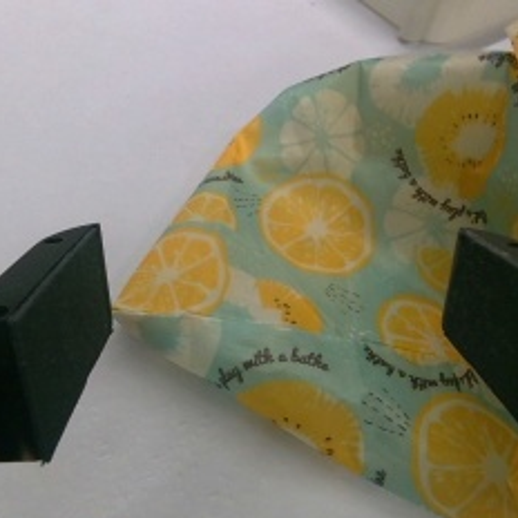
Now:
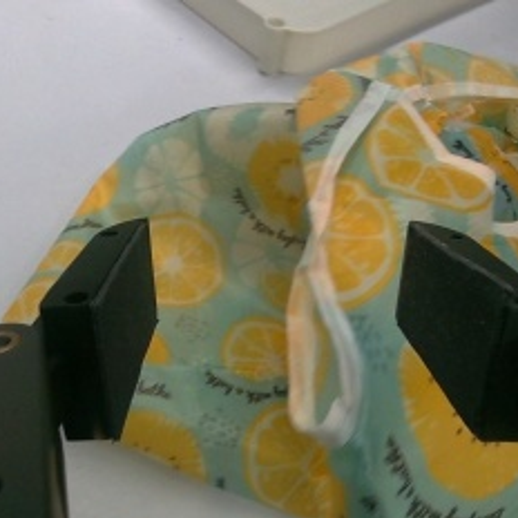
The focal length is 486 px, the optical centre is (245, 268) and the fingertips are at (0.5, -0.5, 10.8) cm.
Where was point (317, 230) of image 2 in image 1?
out of view
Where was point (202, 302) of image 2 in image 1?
[351, 272]
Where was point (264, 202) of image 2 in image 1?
[430, 166]
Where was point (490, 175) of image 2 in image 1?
out of view
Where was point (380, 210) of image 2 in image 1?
out of view
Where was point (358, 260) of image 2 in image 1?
out of view
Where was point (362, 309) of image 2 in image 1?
out of view
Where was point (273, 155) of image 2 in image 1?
[455, 109]
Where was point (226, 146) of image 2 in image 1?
[395, 99]
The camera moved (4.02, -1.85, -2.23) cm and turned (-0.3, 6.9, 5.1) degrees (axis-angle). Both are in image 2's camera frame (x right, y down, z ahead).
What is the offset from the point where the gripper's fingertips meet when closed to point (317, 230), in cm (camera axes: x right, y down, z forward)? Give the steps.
In image 1: out of view, so can't triangulate
Depth ≈ 14.4 cm
Right of the camera = (x - centre x) · depth / focal length = (317 - 245) · 14.4 / 486 = 2.1 cm
Down from the camera = (y - centre y) · depth / focal length = (230 - 268) · 14.4 / 486 = -1.1 cm
Offset = (right, down, depth) - fingertips = (2.1, -1.1, 14.4) - (0.5, -0.5, 10.8) = (1.6, -0.6, 3.6) cm
Between the fingers? no
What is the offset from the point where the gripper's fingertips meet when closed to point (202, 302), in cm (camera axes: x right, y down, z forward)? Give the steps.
In image 1: (351, 272)
Lens distortion: small
Corrected for the turn = (351, 272) rotated by (0.3, -6.9, -5.1) degrees = (291, 263)
Parallax in x = 291 - 202 = 89 px
Pixels from centre = 291 - 245 = 46 px
Depth = (focal length · move right - pixels from centre · move ahead) / parallax = (486 · 4.02 - 46 · (-2.23)) / 89 = (1953.72 - (-102.58)) / 89 = 2056.3 / 89 = 23.1 cm
Right of the camera = (x - centre x) · depth / focal length = (202 - 245) · 23.1 / 486 = -2.0 cm
Down from the camera = (y - centre y) · depth / focal length = (302 - 268) · 23.1 / 486 = 1.6 cm
Offset = (right, down, depth) - fingertips = (-2.0, 1.6, 23.1) - (0.5, -0.5, 10.8) = (-2.5, 2.1, 12.3) cm
Between the fingers? no
